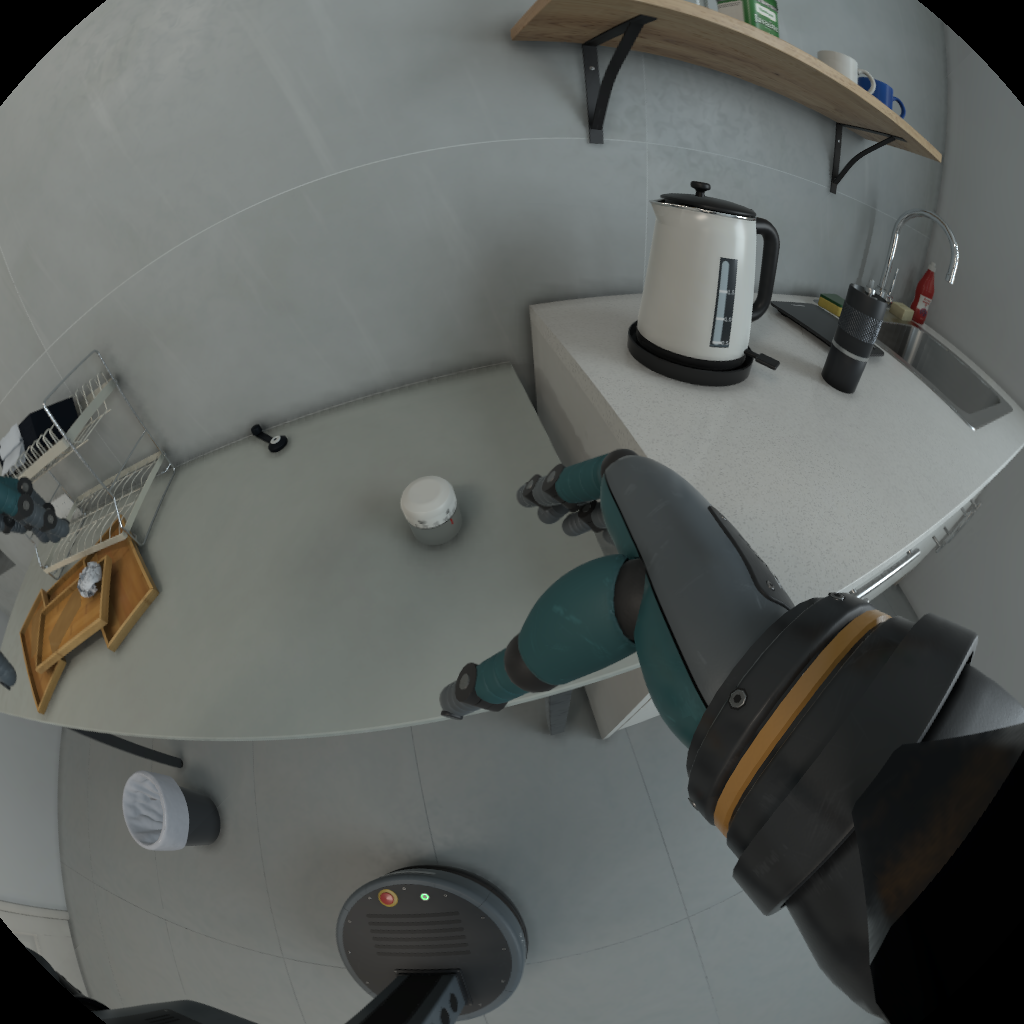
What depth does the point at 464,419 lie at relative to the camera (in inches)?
23.81

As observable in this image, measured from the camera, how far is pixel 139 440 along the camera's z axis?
524mm

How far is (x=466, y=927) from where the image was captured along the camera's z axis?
50.2 cm

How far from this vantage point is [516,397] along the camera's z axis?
0.630 meters

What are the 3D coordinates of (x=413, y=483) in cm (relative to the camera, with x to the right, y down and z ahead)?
(-11.2, -3.2, 43.6)

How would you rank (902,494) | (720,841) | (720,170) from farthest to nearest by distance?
(720,841)
(720,170)
(902,494)

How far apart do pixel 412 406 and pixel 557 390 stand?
247 mm

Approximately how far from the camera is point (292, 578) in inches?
17.32

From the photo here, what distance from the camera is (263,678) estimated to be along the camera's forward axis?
1.163 feet

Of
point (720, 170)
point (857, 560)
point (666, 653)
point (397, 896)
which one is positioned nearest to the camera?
point (666, 653)

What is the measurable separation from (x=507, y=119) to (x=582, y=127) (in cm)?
11.9

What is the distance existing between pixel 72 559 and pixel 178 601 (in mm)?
422

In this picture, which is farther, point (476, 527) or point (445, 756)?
point (445, 756)

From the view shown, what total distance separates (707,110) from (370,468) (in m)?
0.860

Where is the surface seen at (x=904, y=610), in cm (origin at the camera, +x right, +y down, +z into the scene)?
(158.8, 39.8, 98.8)

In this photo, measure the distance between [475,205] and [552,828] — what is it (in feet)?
4.477

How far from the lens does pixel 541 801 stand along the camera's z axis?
2.825ft

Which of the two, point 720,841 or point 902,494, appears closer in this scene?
point 902,494

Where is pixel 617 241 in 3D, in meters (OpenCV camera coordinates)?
(0.186, -0.476, 0.562)

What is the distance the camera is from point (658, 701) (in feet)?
0.251

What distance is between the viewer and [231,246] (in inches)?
15.93

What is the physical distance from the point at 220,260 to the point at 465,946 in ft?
4.541
